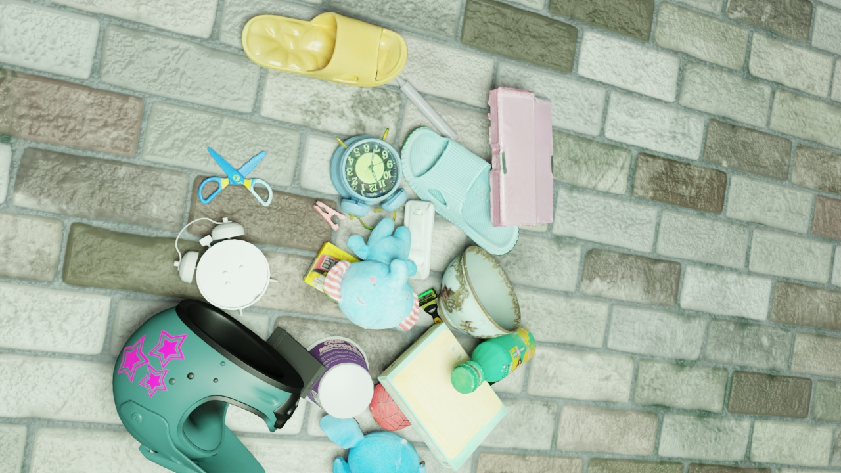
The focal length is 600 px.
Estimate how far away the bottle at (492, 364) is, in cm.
99.4
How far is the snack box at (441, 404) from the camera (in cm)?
99.3
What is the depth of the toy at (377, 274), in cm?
94.8
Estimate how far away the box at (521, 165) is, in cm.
104.6
